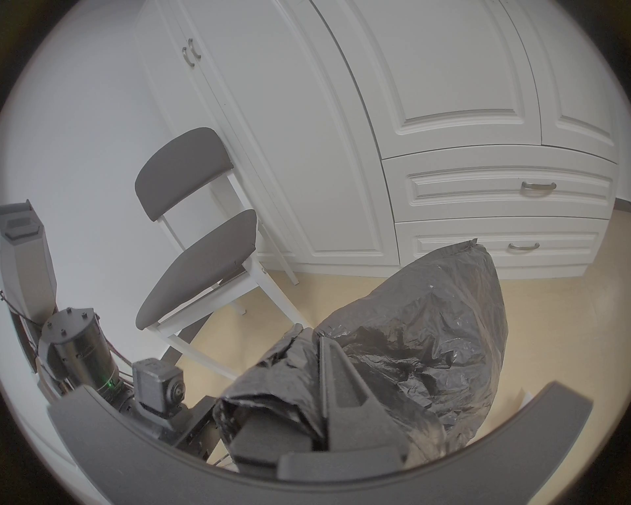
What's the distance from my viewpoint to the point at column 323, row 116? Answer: Somewhere near 34.1 cm.
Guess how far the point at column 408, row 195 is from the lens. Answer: It's roughly 39.1 cm from the lens.
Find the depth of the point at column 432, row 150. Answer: I'd say 29.4 cm.
